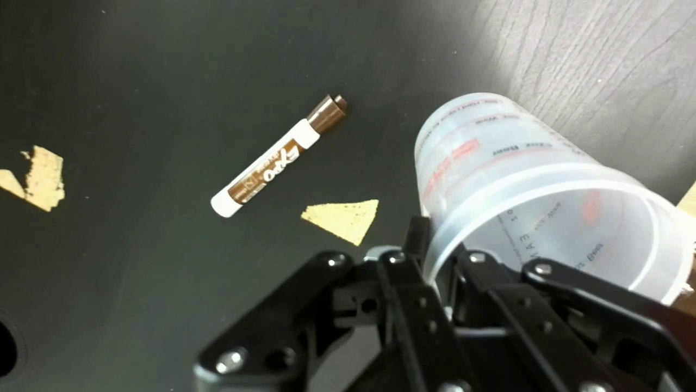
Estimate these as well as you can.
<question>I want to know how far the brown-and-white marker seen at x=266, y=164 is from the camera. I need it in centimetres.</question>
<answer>around 28.1 cm</answer>
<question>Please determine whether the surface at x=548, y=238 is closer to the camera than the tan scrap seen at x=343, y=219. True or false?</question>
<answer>true</answer>
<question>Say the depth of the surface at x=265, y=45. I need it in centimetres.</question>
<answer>around 27.3 cm</answer>
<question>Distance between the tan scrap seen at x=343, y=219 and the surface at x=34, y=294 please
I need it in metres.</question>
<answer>around 0.287 m</answer>
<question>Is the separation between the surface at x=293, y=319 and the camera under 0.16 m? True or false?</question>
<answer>true</answer>
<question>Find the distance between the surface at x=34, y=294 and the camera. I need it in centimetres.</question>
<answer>around 35.2 cm</answer>
